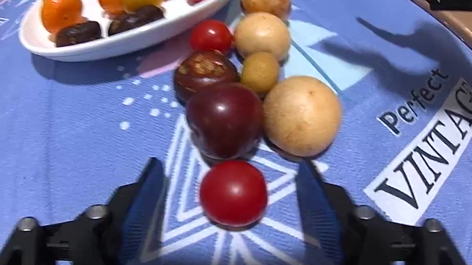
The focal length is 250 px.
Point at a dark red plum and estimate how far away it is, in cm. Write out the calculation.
Position in the image: (224, 119)
Edges: (188, 126), (262, 115)
Apparent size = sqrt((262 - 188)**2 + (126 - 115)**2) = 75 px
Real size ~ 3.7 cm
Depth = focal length * real size / apparent size = 250 * 3.7 / 75 = 12.3 cm
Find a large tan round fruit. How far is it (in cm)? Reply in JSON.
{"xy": [302, 114], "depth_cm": 12.1}
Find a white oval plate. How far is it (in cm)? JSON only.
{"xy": [77, 50], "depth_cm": 15.1}
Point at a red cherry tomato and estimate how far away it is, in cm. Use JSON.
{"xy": [233, 194], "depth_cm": 9.9}
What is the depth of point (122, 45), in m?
0.16
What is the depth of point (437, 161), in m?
0.12
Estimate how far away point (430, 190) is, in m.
0.11
